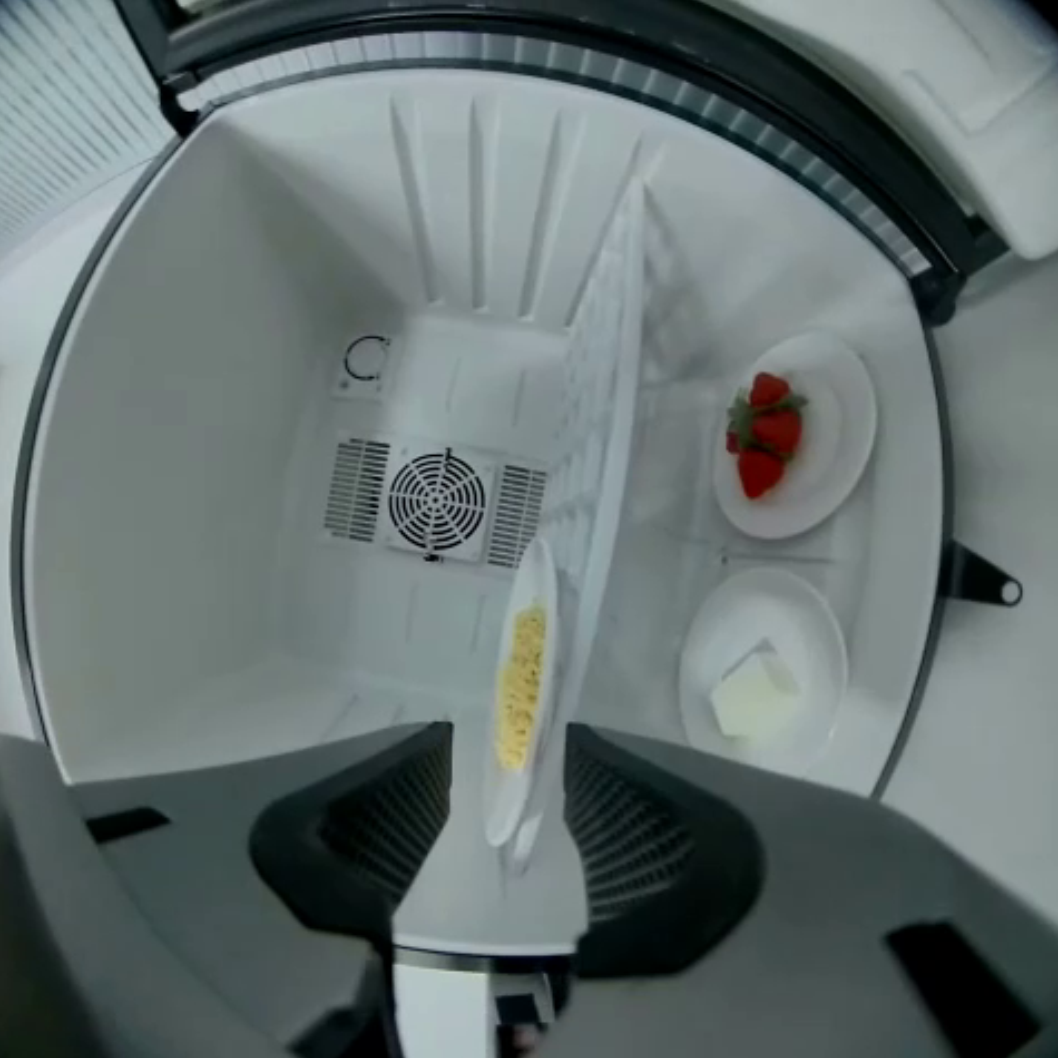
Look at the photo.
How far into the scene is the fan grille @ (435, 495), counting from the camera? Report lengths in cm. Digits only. 26.6
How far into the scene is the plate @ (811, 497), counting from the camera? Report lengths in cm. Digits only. 17.0
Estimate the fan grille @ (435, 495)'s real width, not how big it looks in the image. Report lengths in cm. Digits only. 8.2
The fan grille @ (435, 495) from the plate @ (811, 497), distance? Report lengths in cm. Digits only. 27.0
